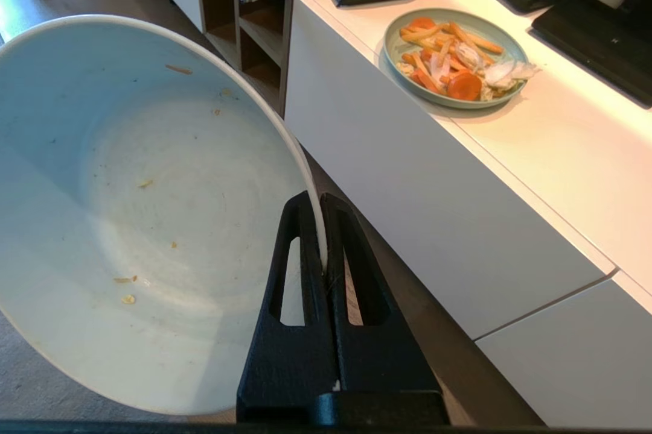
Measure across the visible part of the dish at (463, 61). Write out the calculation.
Actual size ≈ 19.1 cm
Endpoints: (385, 38), (527, 80)
Size in the image = √((527 − 385)² + (80 − 38)²) = 148 px
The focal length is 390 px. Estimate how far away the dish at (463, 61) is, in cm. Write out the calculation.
Distance from the camera = focal length × actual size ÷ size in the image = 390 × 19.1 ÷ 148 = 50.3 cm
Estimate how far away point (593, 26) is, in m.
0.574
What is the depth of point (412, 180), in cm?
58.7
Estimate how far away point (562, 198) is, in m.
0.440
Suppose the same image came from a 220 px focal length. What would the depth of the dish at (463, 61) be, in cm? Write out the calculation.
Distance from the camera = focal length × actual size ÷ size in the image = 220 × 19.1 ÷ 148 = 28.4 cm
